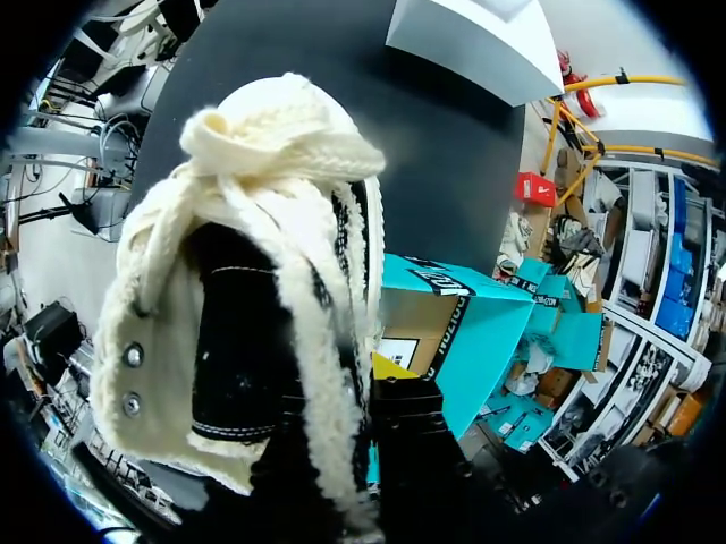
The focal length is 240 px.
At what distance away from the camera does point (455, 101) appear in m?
0.32

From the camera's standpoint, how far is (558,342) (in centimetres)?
111.2

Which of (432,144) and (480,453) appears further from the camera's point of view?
(480,453)

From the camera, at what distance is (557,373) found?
136.3 centimetres

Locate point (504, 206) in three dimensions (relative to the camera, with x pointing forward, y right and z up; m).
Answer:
(0.396, 0.268, 0.122)

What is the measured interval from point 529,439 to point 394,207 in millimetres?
2094

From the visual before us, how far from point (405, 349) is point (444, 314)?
96mm

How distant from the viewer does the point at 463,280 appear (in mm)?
271

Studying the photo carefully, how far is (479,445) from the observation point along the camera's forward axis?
7.109ft

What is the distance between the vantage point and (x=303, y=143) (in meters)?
0.07

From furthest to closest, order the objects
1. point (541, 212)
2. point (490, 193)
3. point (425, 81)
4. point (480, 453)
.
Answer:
1. point (480, 453)
2. point (541, 212)
3. point (490, 193)
4. point (425, 81)

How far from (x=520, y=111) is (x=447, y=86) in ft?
0.63

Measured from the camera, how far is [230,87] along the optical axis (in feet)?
0.78

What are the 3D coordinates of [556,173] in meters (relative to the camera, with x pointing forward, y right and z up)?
(1.306, 1.493, 0.751)

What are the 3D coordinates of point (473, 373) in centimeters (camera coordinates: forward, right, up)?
(33.6, 17.7, -17.0)

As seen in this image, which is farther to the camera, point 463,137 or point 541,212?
point 541,212

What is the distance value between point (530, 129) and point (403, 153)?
153.3 centimetres

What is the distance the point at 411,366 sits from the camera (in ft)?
1.44

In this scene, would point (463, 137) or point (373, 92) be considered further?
point (463, 137)

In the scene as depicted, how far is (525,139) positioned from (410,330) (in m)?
1.55

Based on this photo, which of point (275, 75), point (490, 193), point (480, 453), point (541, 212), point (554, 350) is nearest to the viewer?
point (275, 75)

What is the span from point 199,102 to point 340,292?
0.40m

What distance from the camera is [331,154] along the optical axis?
7.2 cm
